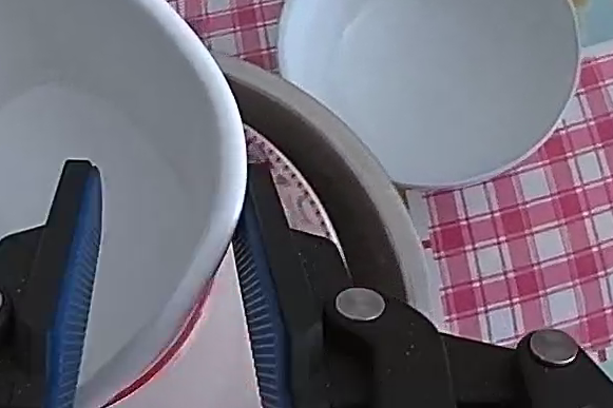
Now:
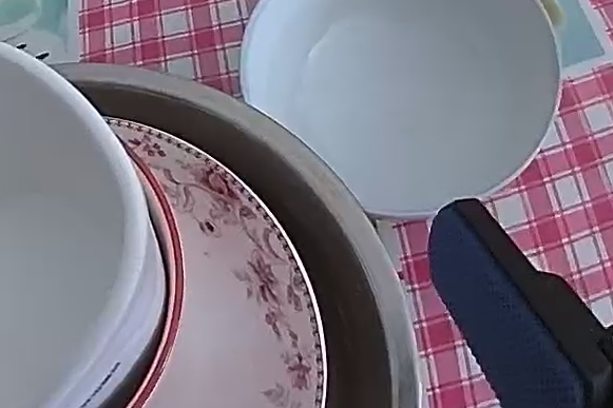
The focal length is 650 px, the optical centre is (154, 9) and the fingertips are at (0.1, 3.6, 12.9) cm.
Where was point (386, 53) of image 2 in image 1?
[416, 32]
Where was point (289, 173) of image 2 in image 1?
[321, 143]
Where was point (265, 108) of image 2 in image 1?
[301, 82]
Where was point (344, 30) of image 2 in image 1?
[377, 9]
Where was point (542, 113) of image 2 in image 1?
[562, 90]
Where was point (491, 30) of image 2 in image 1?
[515, 10]
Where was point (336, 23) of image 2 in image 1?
[369, 3]
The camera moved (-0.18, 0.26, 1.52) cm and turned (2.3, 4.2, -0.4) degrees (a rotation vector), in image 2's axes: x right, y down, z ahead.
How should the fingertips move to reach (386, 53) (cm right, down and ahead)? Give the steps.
Same point in image 1: (416, 32)
Lens distortion: too large to triangulate
Estimated depth ≈ 24.0 cm
Right of the camera ≈ 9.0 cm
Down from the camera ≈ 1.7 cm
From the fingertips = (right, down, depth) - fingertips = (9.0, 1.7, 24.0) - (0.1, 3.6, 12.9) = (8.9, -1.9, 11.1) cm
Between the fingers? no
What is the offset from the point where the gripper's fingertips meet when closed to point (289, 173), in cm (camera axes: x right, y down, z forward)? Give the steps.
Same point in image 1: (321, 143)
Lens distortion: too large to triangulate
Estimated depth ≈ 19.4 cm
Right of the camera ≈ 4.2 cm
Down from the camera ≈ 5.1 cm
From the fingertips = (right, down, depth) - fingertips = (4.2, 5.1, 19.4) - (0.1, 3.6, 12.9) = (4.1, 1.5, 6.5) cm
Between the fingers? no
